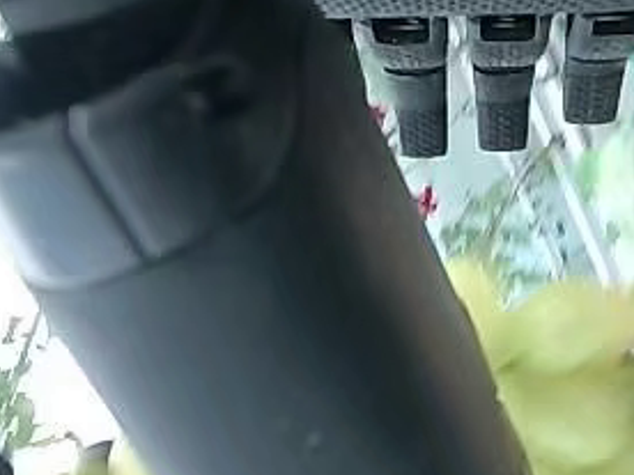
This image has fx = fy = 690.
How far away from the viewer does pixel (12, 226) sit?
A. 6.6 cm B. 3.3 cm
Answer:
A
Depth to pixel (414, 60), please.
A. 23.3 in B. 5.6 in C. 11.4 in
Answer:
B
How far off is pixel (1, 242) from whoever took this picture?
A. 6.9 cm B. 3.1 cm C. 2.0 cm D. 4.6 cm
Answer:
A
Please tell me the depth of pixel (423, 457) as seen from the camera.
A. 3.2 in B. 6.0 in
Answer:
A
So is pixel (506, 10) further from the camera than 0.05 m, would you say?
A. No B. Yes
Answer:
B
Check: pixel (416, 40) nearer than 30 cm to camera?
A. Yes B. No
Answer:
A
